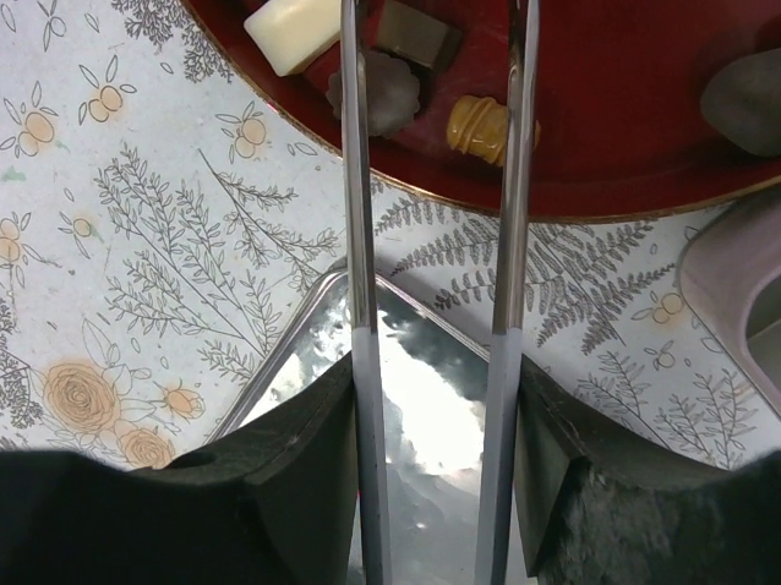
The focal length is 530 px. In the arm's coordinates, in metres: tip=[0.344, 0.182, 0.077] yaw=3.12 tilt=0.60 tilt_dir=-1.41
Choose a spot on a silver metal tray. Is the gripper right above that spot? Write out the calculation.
Silver metal tray: pixel (432, 359)
Where the gripper would land: (460, 292)
Gap right in the image ≈ -0.012 m
Gap up in the image ≈ -0.029 m
Image right, in the arm's axes = (cos(yaw), sin(yaw)) = (cos(3.12), sin(3.12)) = (-1.000, 0.022)
Image up, in the arm's axes = (-sin(yaw), cos(yaw)) = (-0.022, -1.000)
Move = gap right × image right + gap up × image up = -0.012 × (-1.000, 0.022) + (-0.029) × (-0.022, -1.000) = (0.013, 0.029) m
Goal = tip + move = (0.344, 0.182) + (0.013, 0.029) = (0.357, 0.211) m
Length of the move = √(0.013² + 0.029²) = 0.032 m
Lined up (within 0.02 m)? 0.032 ≥ 0.02, so no
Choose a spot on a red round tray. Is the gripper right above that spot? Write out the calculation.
Red round tray: pixel (631, 159)
Where the gripper would land: (460, 292)
Gap right in the image ≈ 0.061 m
Gap up in the image ≈ 0.052 m
Image right, in the arm's axes = (cos(yaw), sin(yaw)) = (cos(3.12), sin(3.12)) = (-1.000, 0.022)
Image up, in the arm's axes = (-sin(yaw), cos(yaw)) = (-0.022, -1.000)
Move = gap right × image right + gap up × image up = 0.061 × (-1.000, 0.022) + 0.052 × (-0.022, -1.000) = (-0.062, -0.051) m
Goal = tip + move = (0.344, 0.182) + (-0.062, -0.051) = (0.282, 0.131) m
Length of the move = √((-0.062)² + (-0.051)²) = 0.080 m
Lined up (within 0.02 m)? 0.080 ≥ 0.02, so no
